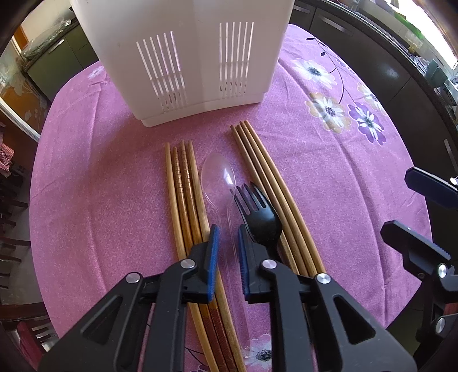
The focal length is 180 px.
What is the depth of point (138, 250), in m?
0.13
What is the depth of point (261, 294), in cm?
6.5
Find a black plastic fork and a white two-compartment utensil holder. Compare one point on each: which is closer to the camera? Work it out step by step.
Black plastic fork: at (263, 224), depth ~ 12.7 cm
White two-compartment utensil holder: at (177, 58), depth ~ 9.4 cm
Comparison: 9.4 < 12.7
Closer to the camera: white two-compartment utensil holder
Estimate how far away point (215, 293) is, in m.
0.12
